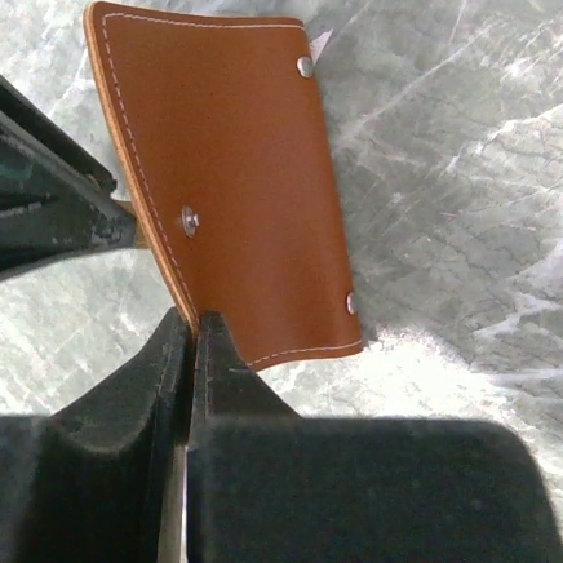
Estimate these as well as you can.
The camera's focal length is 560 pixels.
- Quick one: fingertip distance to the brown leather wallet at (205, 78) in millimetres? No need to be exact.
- 65 mm.
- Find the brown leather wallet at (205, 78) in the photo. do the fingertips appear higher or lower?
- Lower.
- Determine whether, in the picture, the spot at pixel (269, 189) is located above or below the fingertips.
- Above.
